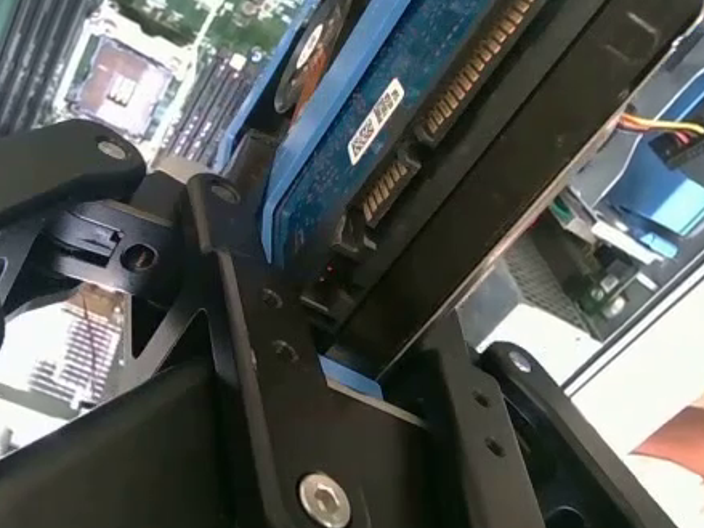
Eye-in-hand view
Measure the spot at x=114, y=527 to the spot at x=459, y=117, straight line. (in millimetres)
~70 millimetres
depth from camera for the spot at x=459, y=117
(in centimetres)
~9.5 centimetres
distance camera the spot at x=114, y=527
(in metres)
~0.061 metres
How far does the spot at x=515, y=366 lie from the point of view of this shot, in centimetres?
~12.3 centimetres
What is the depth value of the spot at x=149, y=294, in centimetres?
~10.9 centimetres
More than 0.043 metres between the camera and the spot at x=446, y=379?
yes
